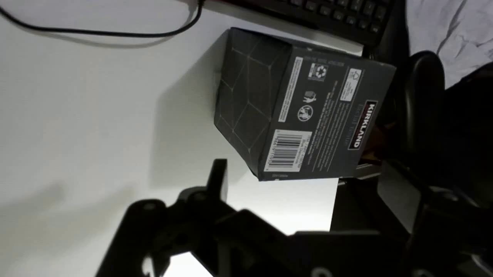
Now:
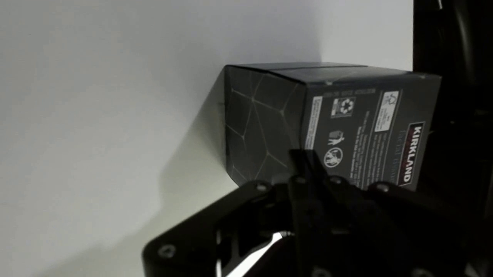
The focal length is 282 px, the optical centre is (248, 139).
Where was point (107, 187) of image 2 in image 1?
[73, 189]
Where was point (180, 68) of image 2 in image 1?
[149, 115]
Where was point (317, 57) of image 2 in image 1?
hidden
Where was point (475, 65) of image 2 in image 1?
[413, 139]
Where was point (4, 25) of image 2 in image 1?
[19, 68]
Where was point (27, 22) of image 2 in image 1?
[38, 68]
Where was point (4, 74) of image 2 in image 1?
[12, 101]
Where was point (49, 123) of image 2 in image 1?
[38, 138]
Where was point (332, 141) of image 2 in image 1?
moved
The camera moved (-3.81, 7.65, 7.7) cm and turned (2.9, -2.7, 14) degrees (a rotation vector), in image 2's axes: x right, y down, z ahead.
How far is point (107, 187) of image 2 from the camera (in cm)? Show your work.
Match in image 1: (73, 189)
Lens distortion: small
Without the rotation = (73, 189) rotated by (-2.9, 2.7, -14) degrees = (107, 241)
Parallax in y = 241 − 187 = 54 px
Pixels from centre = 241 − 139 = 102 px
Depth = (focal length × move down − pixels from centre × move ahead) / parallax = (282 × 7.65 − 102 × 7.7) / 54 = (2157.3 − 785.4) / 54 = 1371.9 / 54 = 25.4 cm
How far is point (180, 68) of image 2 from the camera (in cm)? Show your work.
Match in image 1: (149, 115)
Lens distortion: small
Without the rotation = (149, 115) rotated by (-2.9, 2.7, -14) degrees = (163, 152)
Parallax in y = 152 − 68 = 84 px
Pixels from centre = 152 − 139 = 13 px
Depth = (focal length × move down − pixels from centre × move ahead) / parallax = (282 × 7.65 − 13 × 7.7) / 84 = (2157.3 − 100.1) / 84 = 2057.2 / 84 = 24.5 cm
